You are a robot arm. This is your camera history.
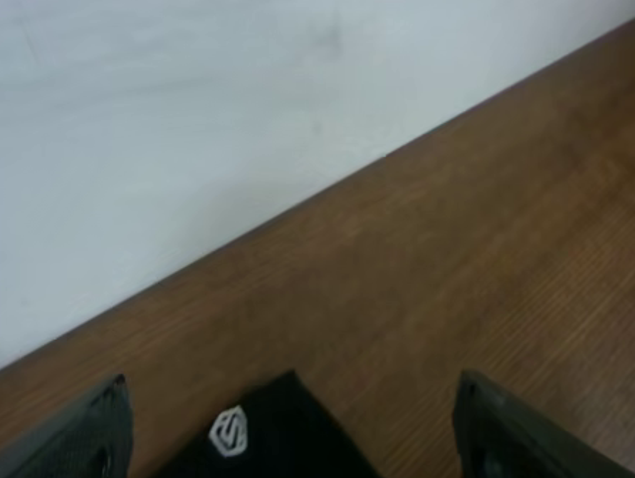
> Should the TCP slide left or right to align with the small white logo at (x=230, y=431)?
left
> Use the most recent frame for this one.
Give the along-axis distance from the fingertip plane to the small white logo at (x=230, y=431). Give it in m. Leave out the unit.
0.063
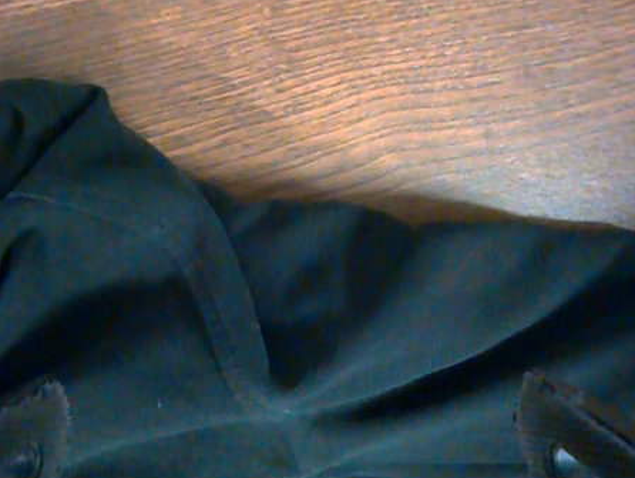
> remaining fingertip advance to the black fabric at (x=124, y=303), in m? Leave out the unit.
0.061
